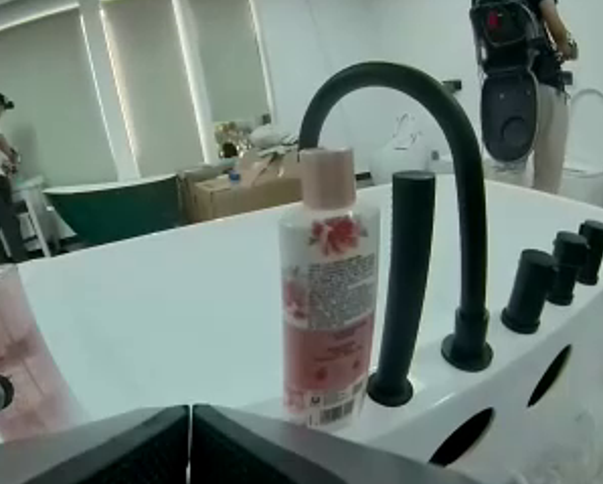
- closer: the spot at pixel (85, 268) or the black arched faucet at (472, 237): black arched faucet at (472, 237)
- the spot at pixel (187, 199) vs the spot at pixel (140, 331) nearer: spot at pixel (140, 331)
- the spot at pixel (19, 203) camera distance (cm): 189
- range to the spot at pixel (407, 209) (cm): 20
